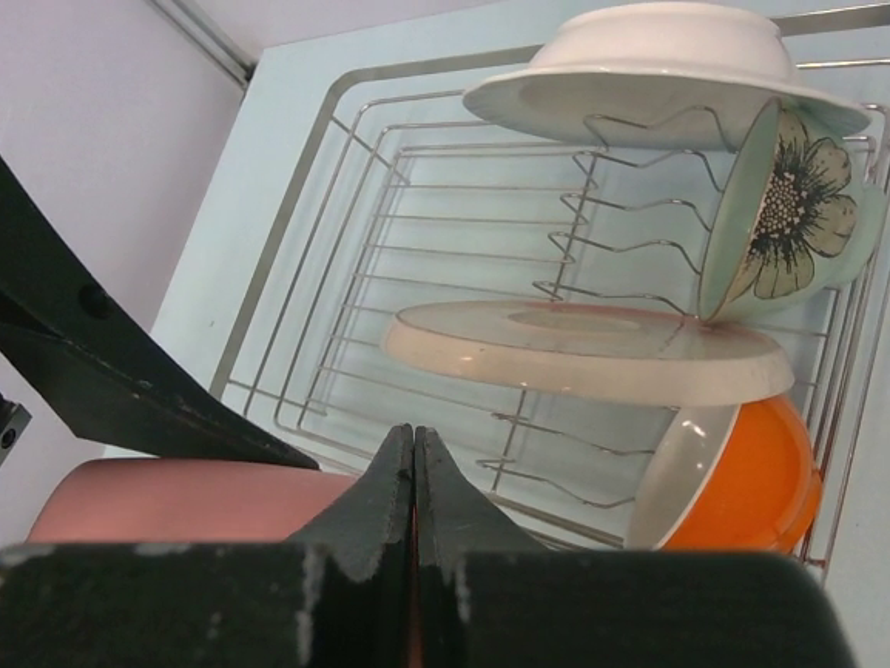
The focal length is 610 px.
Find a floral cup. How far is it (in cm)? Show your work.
Location: (798, 224)
Edges: (765, 313), (830, 135)
Apparent size = sqrt((830 - 765)^2 + (313 - 135)^2) = 189 px
True size: about 8.3 cm
Depth = focal length * true size / apparent size = 610 * 8.3 / 189 = 26.8 cm
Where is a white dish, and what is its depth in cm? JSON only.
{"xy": [630, 355], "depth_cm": 23.1}
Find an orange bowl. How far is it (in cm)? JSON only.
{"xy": [731, 482], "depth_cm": 24.3}
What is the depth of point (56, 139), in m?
0.66
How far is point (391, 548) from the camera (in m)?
0.08
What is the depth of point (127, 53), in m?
0.71
